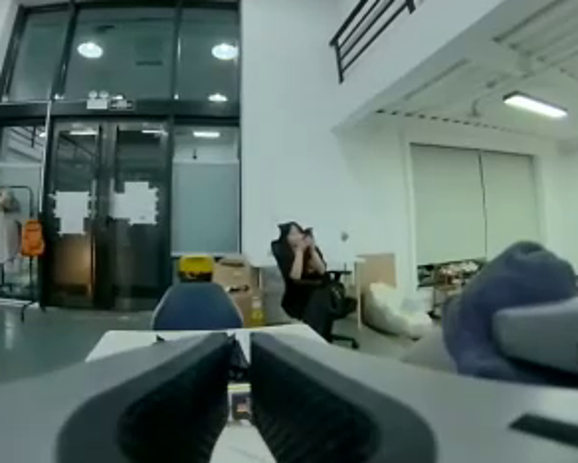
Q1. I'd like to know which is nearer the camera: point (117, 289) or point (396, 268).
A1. Point (117, 289).

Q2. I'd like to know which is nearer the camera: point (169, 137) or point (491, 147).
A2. Point (169, 137).

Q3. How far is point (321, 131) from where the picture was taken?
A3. 12 ft.

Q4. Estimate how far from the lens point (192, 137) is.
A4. 12 ft.

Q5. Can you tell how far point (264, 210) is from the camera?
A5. 12 ft.

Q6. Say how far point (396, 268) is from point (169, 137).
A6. 11 ft.

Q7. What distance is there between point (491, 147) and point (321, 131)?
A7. 11 ft.

